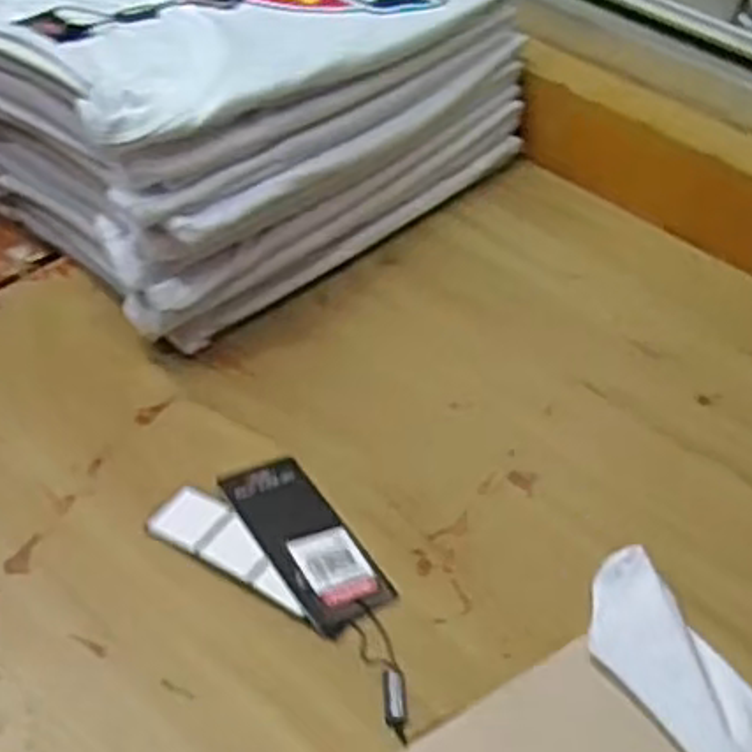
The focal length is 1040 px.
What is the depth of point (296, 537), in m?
0.54
